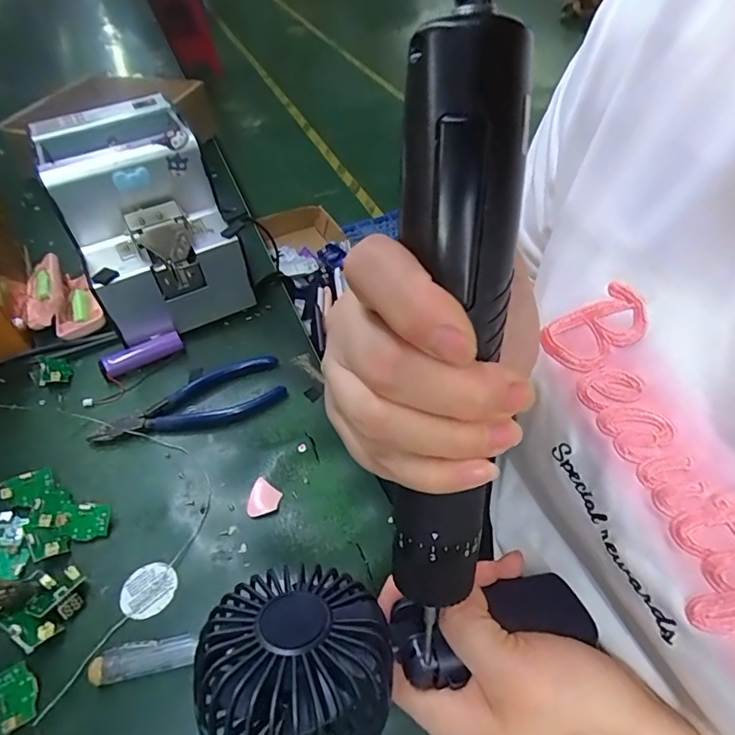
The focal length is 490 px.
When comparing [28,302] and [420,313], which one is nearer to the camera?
[420,313]

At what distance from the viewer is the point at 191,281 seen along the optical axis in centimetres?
42.3

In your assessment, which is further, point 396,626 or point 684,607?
point 396,626

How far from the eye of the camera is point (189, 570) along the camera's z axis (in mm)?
317

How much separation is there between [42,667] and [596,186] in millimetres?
390

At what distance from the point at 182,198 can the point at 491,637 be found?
1.319 feet

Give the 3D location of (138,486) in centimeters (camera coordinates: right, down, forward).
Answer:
(-16.8, 8.7, 36.1)

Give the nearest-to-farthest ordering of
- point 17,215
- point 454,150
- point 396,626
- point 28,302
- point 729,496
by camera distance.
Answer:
point 454,150 < point 729,496 < point 396,626 < point 28,302 < point 17,215

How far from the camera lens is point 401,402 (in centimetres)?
15.3

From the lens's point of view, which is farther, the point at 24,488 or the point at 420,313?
the point at 24,488

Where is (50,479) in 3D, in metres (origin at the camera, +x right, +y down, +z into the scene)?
(-0.226, 0.080, 0.351)

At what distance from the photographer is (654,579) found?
0.648ft

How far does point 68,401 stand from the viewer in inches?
16.09

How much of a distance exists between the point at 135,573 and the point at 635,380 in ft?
1.021

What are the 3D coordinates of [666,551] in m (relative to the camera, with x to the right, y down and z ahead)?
(0.118, 0.073, 0.195)

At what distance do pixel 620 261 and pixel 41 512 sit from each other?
378 mm

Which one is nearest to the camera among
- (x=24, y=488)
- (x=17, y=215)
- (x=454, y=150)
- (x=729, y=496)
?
(x=454, y=150)

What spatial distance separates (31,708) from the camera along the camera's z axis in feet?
0.871

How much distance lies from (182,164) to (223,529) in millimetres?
295

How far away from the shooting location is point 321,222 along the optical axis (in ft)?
3.653

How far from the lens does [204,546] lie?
12.90 inches

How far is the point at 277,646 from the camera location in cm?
20.7

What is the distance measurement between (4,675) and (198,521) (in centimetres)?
12.5
